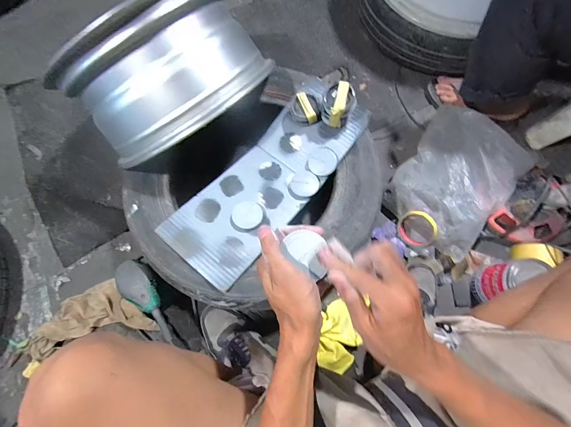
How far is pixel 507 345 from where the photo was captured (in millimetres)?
377

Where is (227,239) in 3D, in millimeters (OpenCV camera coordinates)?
(-110, 49, 565)

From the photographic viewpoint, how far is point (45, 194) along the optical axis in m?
0.777

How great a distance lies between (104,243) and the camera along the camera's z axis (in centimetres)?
73.9

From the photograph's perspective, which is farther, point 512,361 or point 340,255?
point 512,361

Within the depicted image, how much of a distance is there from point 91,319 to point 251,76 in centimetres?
62.9

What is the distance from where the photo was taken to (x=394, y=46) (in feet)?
2.681

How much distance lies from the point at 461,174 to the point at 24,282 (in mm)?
1068

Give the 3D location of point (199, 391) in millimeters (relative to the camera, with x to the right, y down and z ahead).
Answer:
(-89, 185, 304)

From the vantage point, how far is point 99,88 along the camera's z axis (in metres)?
0.516

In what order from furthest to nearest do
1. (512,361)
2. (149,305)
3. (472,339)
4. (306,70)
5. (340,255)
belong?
(306,70) → (149,305) → (472,339) → (512,361) → (340,255)

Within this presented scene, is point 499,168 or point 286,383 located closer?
point 286,383

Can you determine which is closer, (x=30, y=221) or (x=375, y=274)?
(x=375, y=274)

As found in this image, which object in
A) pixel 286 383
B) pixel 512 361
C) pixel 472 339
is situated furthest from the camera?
pixel 472 339

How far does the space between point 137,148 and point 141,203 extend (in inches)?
4.24

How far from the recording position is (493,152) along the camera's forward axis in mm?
656

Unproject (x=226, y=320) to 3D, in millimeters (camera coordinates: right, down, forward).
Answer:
(-128, 234, 642)

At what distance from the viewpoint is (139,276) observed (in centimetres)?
59.6

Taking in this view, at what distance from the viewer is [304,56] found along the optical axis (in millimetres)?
887

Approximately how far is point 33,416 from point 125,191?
1.371 feet

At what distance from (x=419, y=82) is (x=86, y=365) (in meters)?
0.958

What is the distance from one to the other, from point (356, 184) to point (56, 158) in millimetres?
799

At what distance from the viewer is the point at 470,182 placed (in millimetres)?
668
